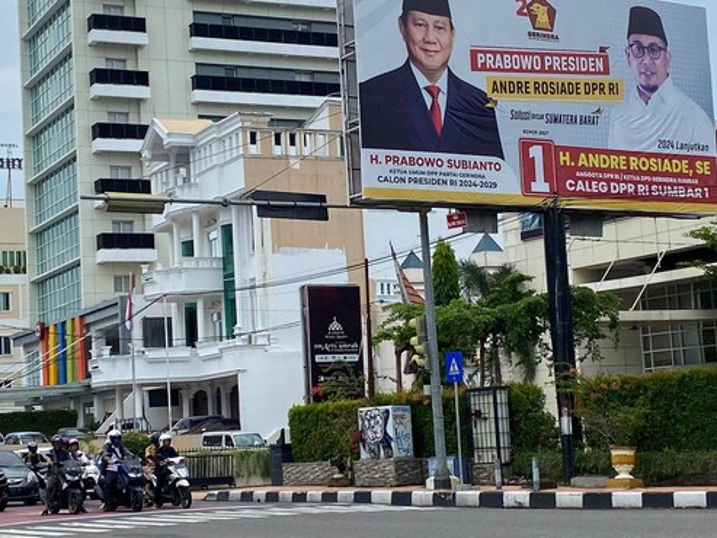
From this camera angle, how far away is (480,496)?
25.8 meters

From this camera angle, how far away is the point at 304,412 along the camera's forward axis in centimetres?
3613

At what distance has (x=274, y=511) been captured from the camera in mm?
25737

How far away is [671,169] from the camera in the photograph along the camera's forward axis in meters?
31.3

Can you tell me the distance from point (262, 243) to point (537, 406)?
28.8 meters

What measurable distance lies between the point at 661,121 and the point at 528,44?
366cm

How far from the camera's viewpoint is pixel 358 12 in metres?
27.7

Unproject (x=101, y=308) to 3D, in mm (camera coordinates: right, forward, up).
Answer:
(-12857, 73089, -1996)

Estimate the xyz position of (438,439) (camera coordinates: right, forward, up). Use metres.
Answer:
(1.52, 27.84, -3.25)

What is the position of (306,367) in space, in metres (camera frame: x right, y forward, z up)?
(-1.58, 44.12, -2.96)

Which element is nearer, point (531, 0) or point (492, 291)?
point (531, 0)

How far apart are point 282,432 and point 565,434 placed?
15231mm

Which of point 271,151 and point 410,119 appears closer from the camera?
point 410,119

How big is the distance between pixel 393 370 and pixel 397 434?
1040 inches

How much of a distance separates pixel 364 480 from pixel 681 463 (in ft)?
28.0

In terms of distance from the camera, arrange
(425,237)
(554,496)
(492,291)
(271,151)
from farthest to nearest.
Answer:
(271,151), (492,291), (425,237), (554,496)

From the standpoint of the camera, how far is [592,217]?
31.0 meters

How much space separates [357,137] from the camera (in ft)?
91.2

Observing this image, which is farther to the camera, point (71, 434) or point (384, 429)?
point (71, 434)

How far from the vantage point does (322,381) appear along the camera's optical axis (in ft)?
140

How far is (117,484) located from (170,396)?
35.5 meters

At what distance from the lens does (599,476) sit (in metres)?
26.9

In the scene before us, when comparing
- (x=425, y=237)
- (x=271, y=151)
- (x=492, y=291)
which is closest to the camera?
(x=425, y=237)
